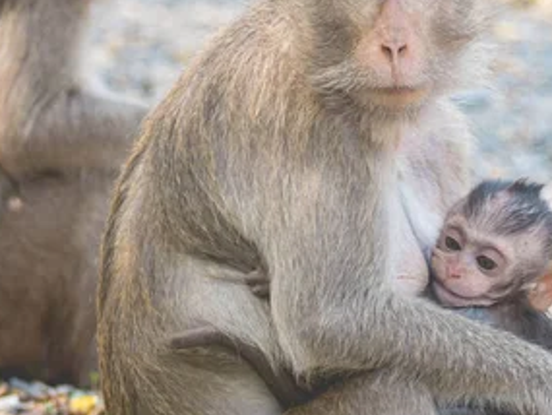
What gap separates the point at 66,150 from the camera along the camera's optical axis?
11.1m

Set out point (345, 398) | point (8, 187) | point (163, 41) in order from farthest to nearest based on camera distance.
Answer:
point (163, 41)
point (8, 187)
point (345, 398)

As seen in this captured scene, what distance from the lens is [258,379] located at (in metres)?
7.43

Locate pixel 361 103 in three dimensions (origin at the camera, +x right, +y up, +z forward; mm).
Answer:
(193, 235, 7321)

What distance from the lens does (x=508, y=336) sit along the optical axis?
751cm

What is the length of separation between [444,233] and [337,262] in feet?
2.95

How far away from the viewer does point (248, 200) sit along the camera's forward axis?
734 centimetres

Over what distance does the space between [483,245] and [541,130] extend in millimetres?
7051

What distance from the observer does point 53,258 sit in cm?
1100

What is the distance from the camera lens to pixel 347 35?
7.33m

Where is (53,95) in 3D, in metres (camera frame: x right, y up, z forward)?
(-0.77, 0.38, 11.13)

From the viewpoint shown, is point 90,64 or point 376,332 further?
point 90,64

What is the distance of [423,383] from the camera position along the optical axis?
283 inches

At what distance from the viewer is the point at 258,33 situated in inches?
302

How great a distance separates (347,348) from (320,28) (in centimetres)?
76

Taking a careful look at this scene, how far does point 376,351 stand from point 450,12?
3.00 feet

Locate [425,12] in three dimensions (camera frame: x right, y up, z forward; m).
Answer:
(0.34, 0.45, 7.45)

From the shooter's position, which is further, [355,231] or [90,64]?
[90,64]

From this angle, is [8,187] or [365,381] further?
[8,187]

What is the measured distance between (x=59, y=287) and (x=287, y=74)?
379 centimetres

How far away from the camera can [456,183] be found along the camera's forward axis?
334 inches

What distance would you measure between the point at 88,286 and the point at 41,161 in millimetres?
479

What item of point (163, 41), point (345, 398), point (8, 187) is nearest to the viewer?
point (345, 398)
